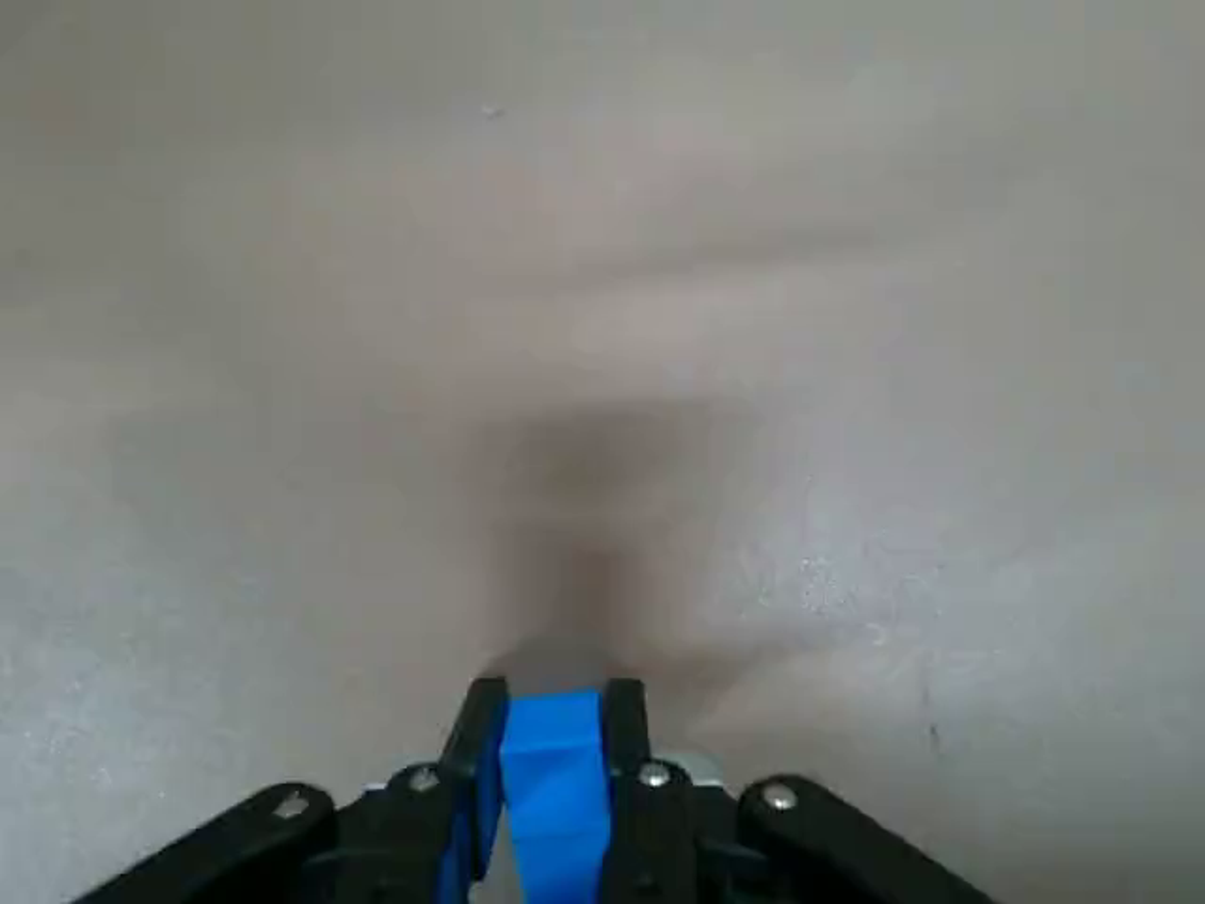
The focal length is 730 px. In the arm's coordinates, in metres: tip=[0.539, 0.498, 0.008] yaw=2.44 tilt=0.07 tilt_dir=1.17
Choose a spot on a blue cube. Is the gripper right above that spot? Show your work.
Blue cube: pixel (556, 801)
Going straight down, the gripper lands at: (565, 710)
Offset right in the image ≈ 0.000 m
Offset up in the image ≈ -0.003 m
Image right, in the arm's axes = (cos(yaw), sin(yaw)) = (cos(2.44), sin(2.44)) = (-0.764, 0.645)
Image up, in the arm's axes = (-sin(yaw), cos(yaw)) = (-0.645, -0.764)
Move = offset right * image right + offset up * image up = 0.000 * (-0.764, 0.645) + (-0.003) * (-0.645, -0.764) = (0.002, 0.002) m
New position = tip + move = (0.539, 0.498) + (0.002, 0.002) = (0.541, 0.500) m
Length of the move = sqrt(0.002^2 + 0.002^2) = 0.003 m
Lined up (within 0.02 m)? 0.003 < 0.02, so yes
